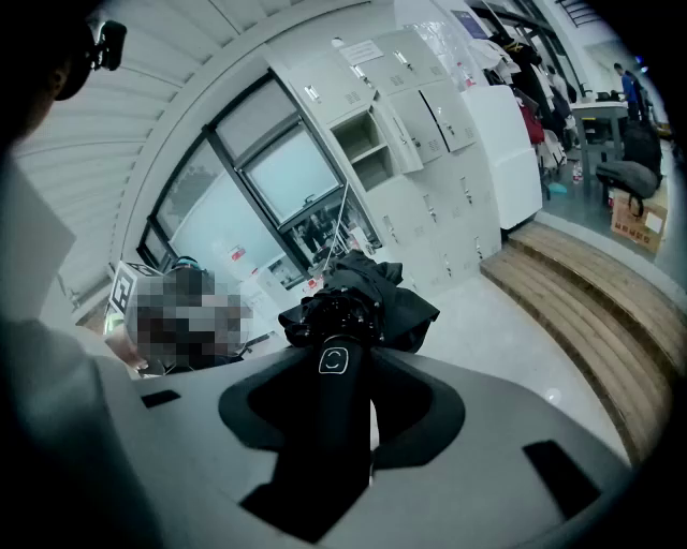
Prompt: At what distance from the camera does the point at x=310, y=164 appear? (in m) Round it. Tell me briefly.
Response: Close to 1.5m.

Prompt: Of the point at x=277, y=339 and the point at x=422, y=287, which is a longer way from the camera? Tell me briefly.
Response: That would be the point at x=277, y=339.

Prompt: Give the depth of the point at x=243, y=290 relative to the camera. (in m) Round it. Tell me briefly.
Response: About 1.4m from the camera.

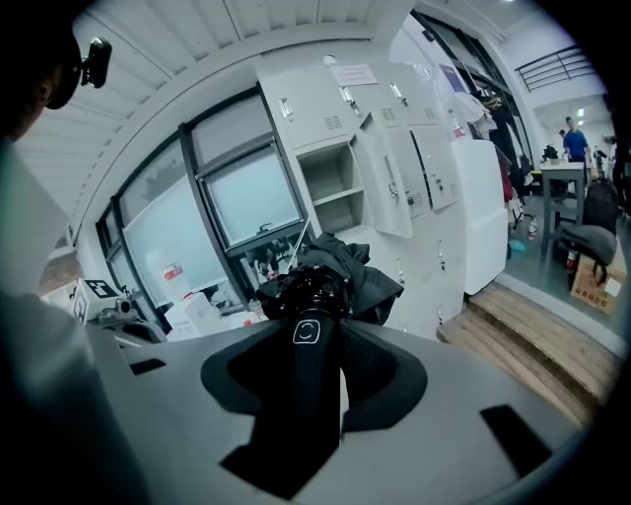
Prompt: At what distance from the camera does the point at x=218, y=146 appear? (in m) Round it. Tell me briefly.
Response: Close to 1.2m.

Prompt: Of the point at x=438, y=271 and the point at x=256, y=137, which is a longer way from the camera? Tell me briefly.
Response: That would be the point at x=256, y=137.

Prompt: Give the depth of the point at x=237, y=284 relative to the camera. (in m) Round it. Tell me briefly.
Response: About 1.4m from the camera.

